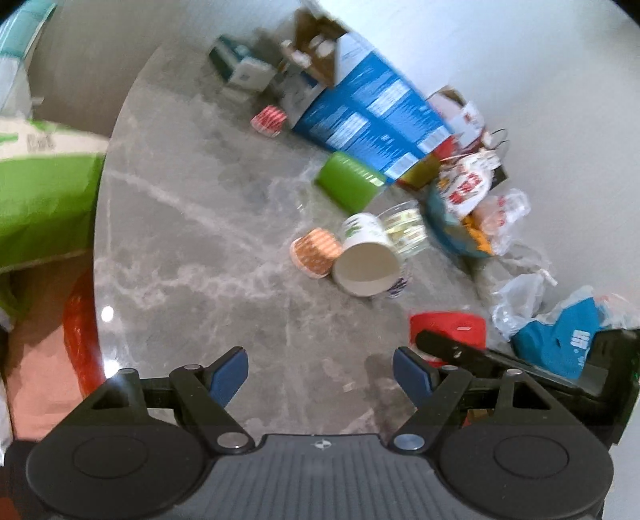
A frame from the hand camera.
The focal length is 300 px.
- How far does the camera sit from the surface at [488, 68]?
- Around 66.2 centimetres.
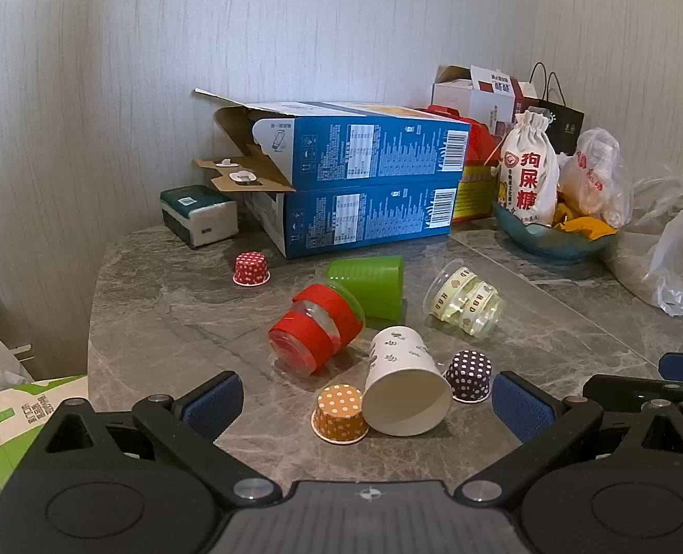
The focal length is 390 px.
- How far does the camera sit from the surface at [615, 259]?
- Around 54.7 centimetres.
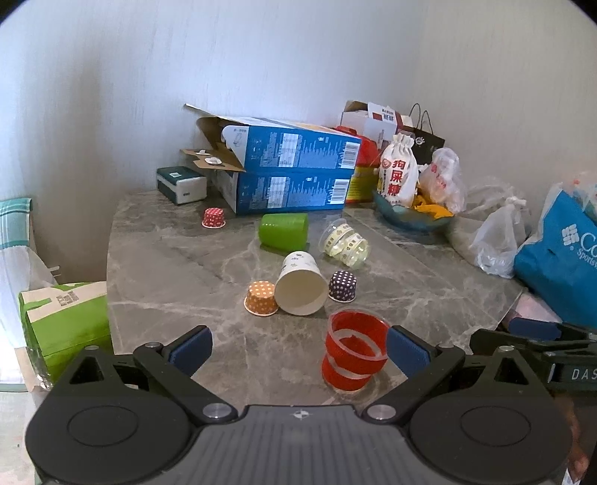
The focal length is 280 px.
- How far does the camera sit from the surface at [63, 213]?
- Around 55.9 centimetres.
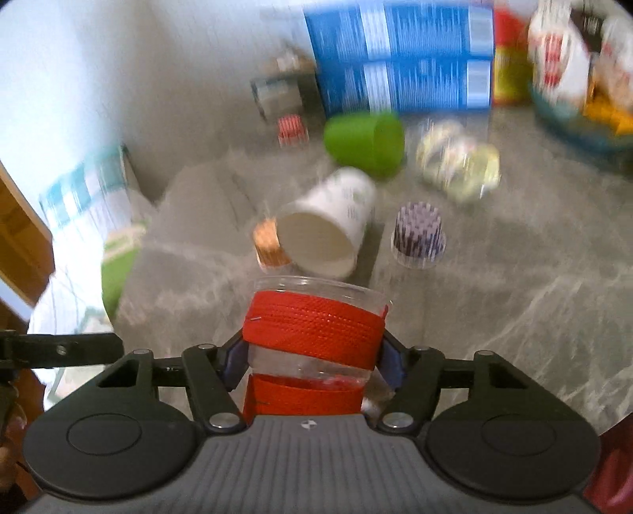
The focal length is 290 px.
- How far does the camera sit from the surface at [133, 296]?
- Around 29.5 centimetres.
